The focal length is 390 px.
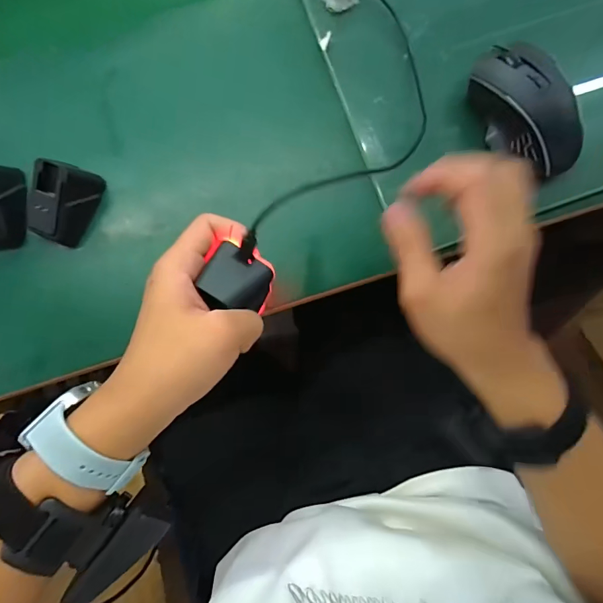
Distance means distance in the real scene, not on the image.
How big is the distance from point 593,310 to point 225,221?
540 millimetres

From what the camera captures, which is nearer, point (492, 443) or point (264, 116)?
point (492, 443)

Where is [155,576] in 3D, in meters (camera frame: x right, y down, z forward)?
(-0.144, 0.269, 0.378)

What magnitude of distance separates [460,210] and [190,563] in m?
0.49

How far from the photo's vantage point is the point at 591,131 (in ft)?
1.15

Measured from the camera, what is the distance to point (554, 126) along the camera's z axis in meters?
0.31

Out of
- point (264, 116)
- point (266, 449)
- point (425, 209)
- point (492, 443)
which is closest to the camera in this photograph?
point (425, 209)

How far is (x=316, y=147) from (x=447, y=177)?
177 millimetres

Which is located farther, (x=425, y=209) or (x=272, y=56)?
(x=272, y=56)

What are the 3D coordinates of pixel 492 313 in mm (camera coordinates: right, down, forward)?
(121, 7, 244)

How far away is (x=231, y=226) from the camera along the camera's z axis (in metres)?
0.26

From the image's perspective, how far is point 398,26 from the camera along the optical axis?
1.173 feet

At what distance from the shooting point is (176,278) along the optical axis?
0.23 m

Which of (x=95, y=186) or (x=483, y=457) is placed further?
(x=95, y=186)

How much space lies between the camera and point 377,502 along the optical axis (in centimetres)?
37.8

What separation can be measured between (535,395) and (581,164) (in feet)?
0.75

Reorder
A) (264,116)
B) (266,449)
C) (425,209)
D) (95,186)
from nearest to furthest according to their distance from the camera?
(425,209) → (95,186) → (264,116) → (266,449)

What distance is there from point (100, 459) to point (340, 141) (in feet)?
1.03

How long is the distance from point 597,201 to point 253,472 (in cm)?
48.5

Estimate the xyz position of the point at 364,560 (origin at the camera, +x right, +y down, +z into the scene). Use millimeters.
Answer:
(49, 199, 297)

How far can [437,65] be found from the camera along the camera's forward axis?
1.149 feet

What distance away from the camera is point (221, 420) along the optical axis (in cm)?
53.8

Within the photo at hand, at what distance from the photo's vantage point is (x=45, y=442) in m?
0.21
